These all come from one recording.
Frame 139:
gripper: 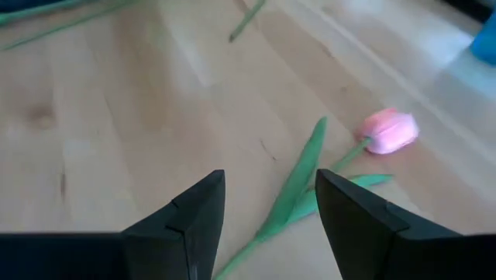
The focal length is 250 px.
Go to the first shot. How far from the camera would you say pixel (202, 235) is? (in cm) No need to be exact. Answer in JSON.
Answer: {"estimate_cm": 7}
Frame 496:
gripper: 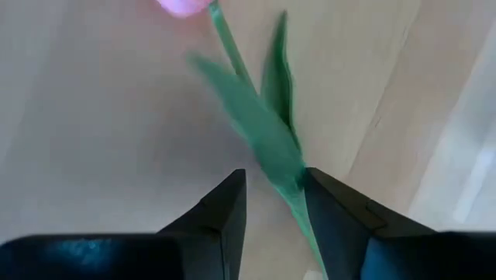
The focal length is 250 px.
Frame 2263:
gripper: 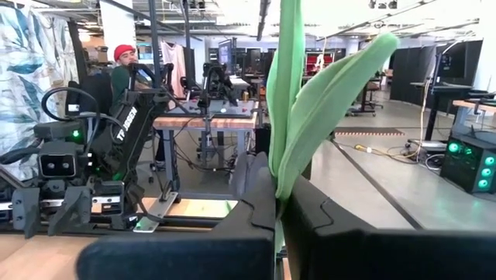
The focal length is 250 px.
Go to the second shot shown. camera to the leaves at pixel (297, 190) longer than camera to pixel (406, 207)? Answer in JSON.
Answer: {"estimate": false}
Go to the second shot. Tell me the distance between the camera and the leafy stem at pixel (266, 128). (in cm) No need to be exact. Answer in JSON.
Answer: {"estimate_cm": 11}
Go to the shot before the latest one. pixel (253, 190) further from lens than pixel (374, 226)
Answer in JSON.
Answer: {"estimate": true}
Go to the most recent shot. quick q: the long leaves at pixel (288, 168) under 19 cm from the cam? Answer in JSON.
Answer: {"estimate": true}
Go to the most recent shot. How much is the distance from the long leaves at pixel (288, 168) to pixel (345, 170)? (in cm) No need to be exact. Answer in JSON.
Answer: {"estimate_cm": 340}
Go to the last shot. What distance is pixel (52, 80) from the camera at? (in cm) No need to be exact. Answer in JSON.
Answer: {"estimate_cm": 284}
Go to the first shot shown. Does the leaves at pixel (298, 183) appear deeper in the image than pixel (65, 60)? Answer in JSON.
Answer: {"estimate": false}
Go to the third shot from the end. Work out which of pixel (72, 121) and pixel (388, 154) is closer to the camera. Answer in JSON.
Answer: {"estimate": "pixel (388, 154)"}
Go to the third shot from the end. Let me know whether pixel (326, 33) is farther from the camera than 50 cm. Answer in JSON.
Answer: {"estimate": false}
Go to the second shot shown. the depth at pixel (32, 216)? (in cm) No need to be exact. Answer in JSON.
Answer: {"estimate_cm": 10}
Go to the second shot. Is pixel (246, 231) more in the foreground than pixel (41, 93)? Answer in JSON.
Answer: {"estimate": false}
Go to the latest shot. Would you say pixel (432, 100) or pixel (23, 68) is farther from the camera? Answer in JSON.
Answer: {"estimate": "pixel (432, 100)"}
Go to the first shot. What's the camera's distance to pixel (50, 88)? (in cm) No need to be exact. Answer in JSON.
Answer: {"estimate_cm": 28}
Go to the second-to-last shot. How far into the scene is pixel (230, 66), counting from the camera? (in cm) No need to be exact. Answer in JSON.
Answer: {"estimate_cm": 11}
